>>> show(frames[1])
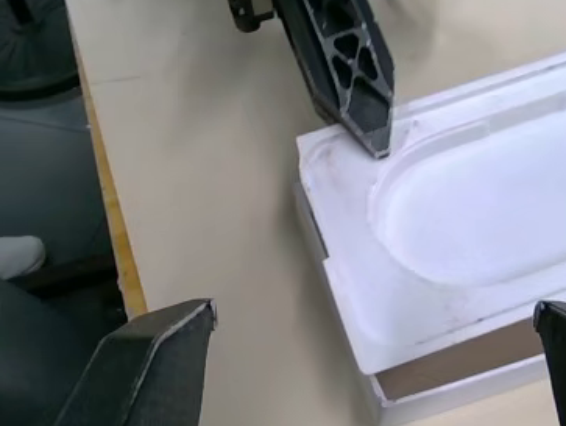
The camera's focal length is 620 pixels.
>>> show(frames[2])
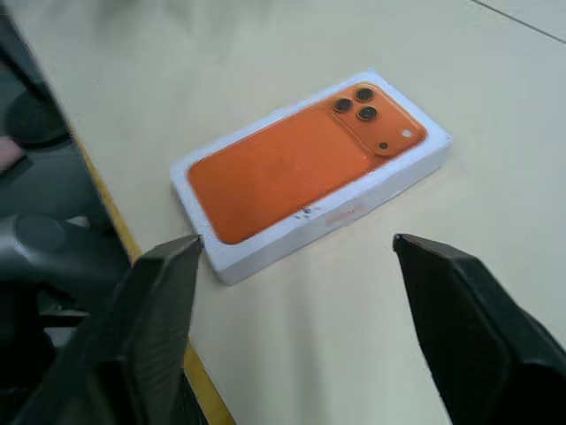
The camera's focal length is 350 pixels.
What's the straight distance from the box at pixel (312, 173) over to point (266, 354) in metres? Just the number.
0.108
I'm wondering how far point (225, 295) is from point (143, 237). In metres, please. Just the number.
0.074
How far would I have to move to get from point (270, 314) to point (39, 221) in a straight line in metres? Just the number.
0.375
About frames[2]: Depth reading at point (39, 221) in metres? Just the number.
0.430
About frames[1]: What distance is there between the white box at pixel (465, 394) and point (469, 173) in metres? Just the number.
0.070
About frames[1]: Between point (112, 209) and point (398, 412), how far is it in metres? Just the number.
0.152
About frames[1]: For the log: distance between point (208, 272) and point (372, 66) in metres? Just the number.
0.098
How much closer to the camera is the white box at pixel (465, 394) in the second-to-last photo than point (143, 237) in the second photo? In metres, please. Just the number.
0.059
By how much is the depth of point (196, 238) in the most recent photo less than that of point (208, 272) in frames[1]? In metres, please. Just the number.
0.142
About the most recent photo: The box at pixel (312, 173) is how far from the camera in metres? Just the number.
0.214
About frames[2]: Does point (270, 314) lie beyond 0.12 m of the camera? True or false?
True
